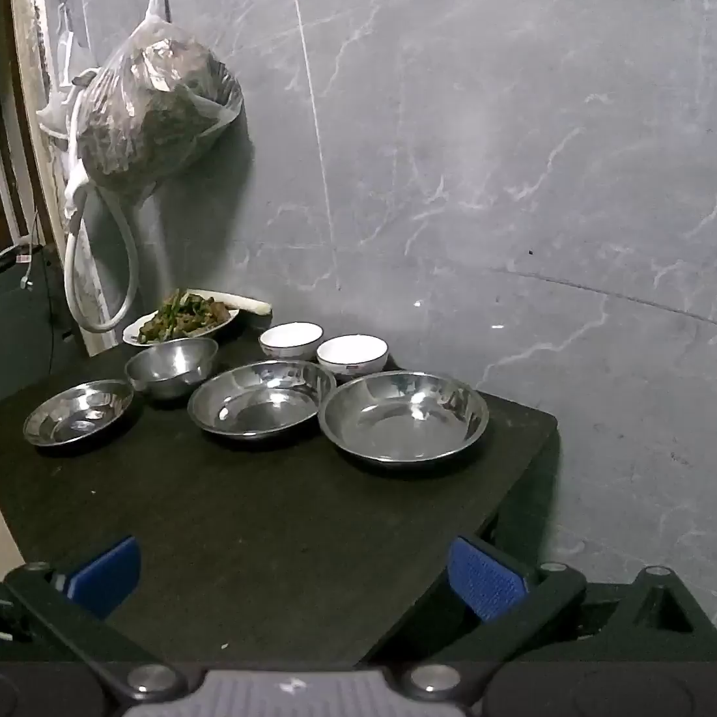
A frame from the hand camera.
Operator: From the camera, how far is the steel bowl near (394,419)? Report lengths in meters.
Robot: Depth: 0.489 m.
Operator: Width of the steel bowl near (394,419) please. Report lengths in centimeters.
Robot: Just about 16.3 cm.
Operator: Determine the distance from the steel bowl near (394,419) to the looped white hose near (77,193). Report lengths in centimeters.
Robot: Approximately 65.5 cm.
